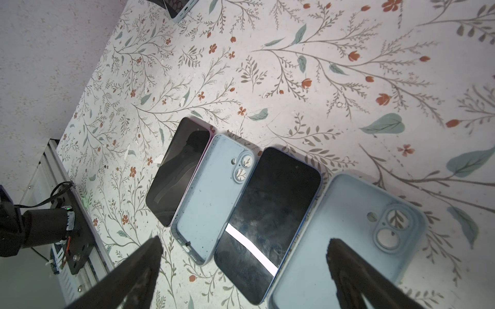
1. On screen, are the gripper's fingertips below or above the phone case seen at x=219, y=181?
Below
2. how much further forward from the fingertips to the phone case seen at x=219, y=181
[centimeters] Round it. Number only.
13
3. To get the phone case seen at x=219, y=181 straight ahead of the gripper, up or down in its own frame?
down
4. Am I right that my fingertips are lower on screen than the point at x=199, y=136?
Yes
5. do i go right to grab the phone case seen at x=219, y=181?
No
